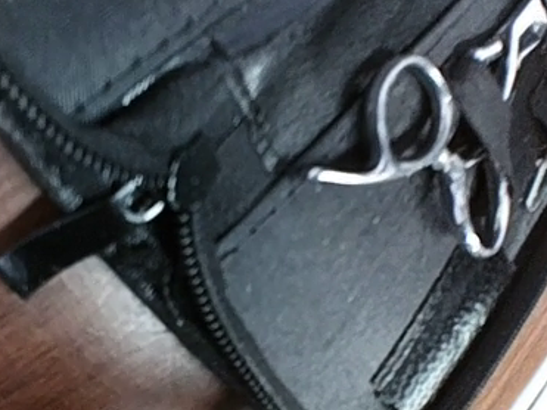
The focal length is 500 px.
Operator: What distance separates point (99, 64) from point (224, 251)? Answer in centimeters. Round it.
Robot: My estimate is 4 cm.
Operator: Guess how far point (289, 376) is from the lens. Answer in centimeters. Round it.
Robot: About 10 cm from the camera.
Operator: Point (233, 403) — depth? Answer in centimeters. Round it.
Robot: Around 10 cm.
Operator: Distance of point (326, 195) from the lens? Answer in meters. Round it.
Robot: Roughly 0.10 m from the viewpoint.
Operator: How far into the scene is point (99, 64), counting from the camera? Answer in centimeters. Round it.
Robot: Looks like 7 cm.
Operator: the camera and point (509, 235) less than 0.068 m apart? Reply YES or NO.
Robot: NO
